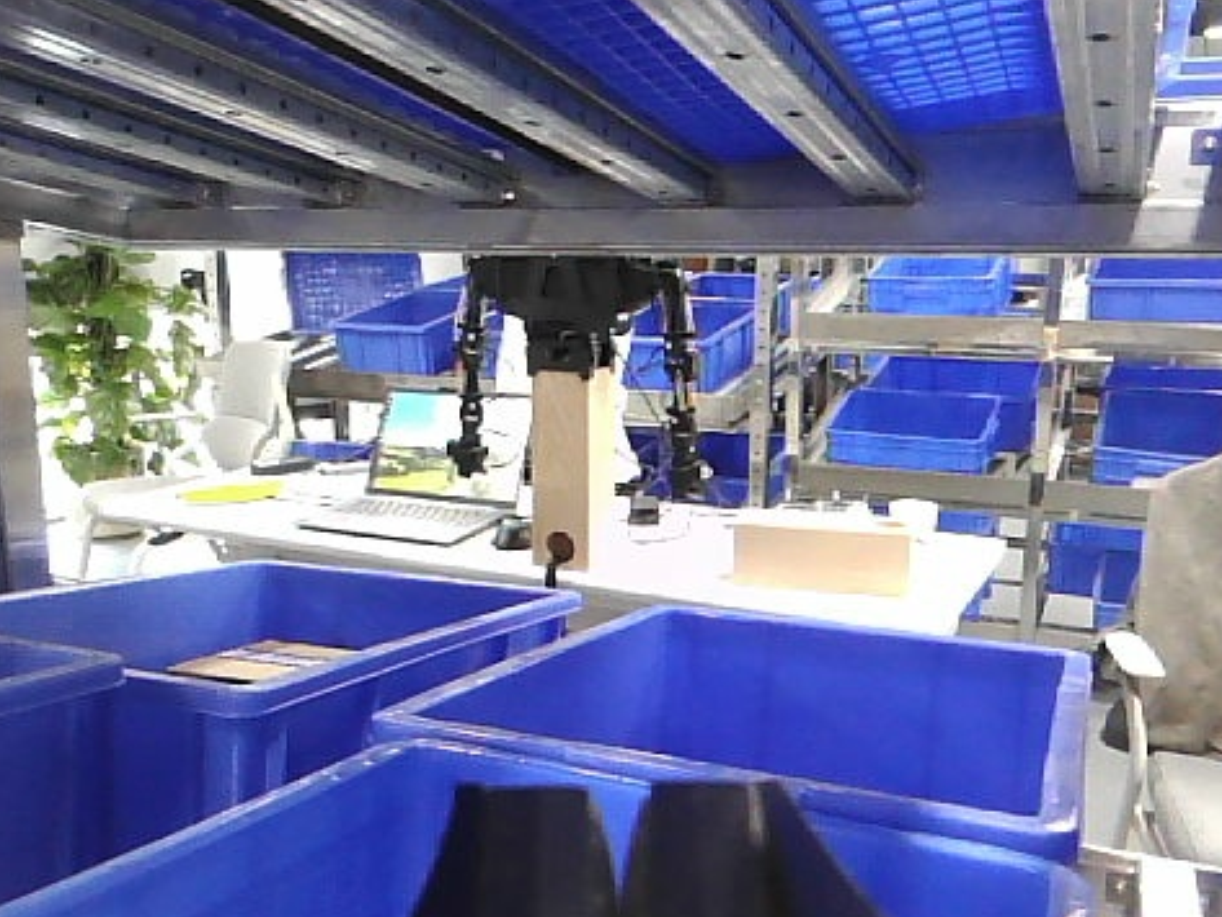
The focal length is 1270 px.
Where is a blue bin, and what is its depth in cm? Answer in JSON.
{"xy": [853, 716], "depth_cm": 97.9}
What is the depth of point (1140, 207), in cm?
79.8
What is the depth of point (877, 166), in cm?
75.1
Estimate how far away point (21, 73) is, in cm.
71.6
